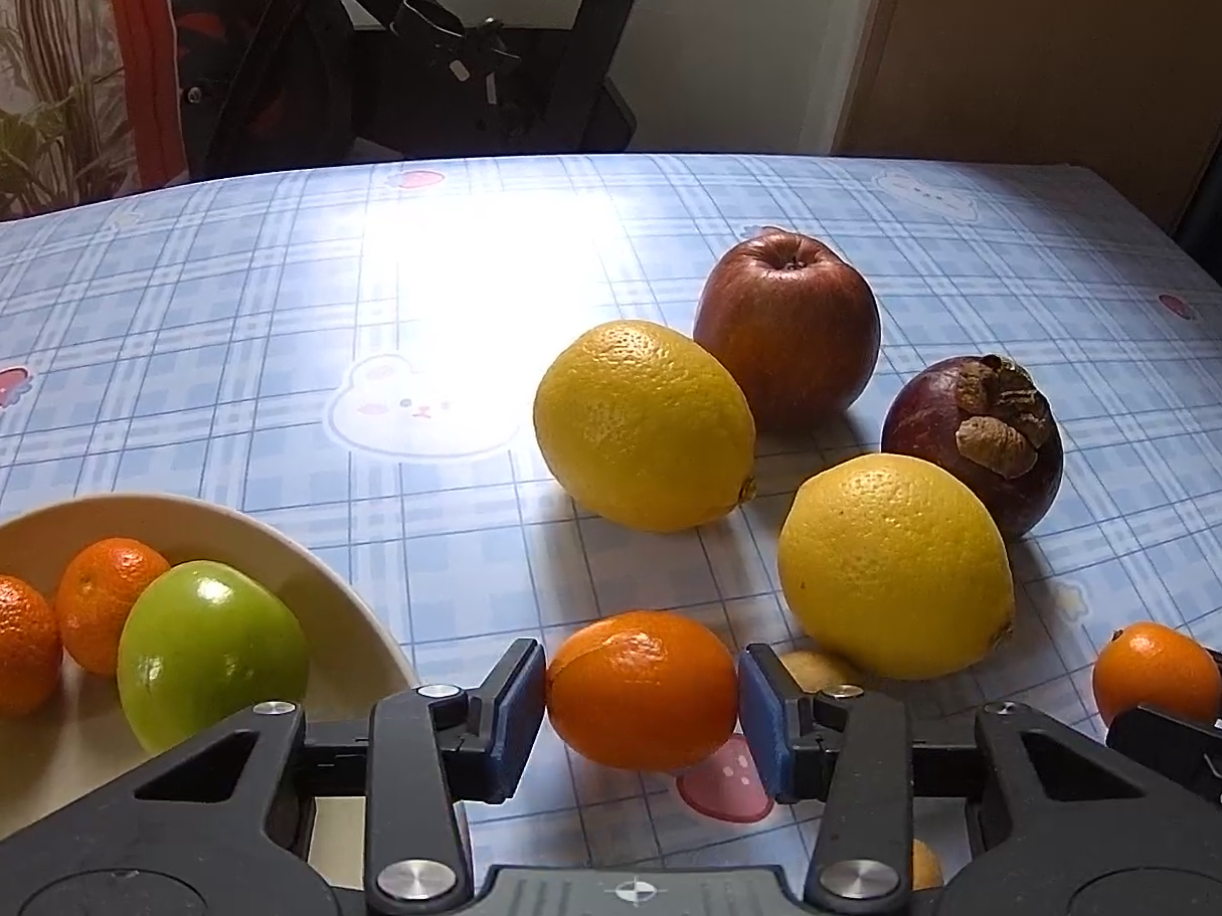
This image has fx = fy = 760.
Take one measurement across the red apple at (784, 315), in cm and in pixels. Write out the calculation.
Physical span ~ 5.9 cm
Edge pixels: (735, 245), (848, 407)
Span in the image = sqrt((848 - 735)**2 + (407 - 245)**2) = 198 px
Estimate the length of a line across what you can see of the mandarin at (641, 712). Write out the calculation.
Physical span ~ 3.0 cm
Edge pixels: (641, 610), (641, 772)
Span in the image = 772 - 610 = 162 px
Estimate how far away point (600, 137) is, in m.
0.838
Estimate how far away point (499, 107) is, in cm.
75.9
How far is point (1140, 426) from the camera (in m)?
0.268
